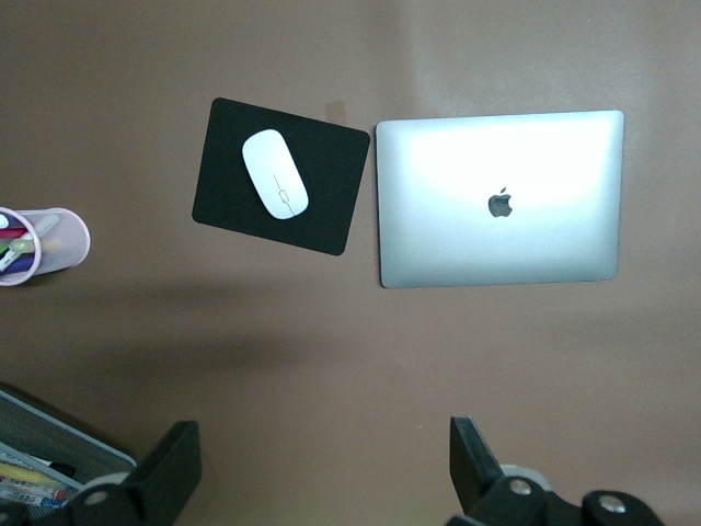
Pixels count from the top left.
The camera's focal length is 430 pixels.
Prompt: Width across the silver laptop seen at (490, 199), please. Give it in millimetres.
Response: 207 mm

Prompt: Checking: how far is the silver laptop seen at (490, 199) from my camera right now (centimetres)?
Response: 53.0 cm

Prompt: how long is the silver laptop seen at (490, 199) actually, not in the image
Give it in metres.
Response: 0.299 m

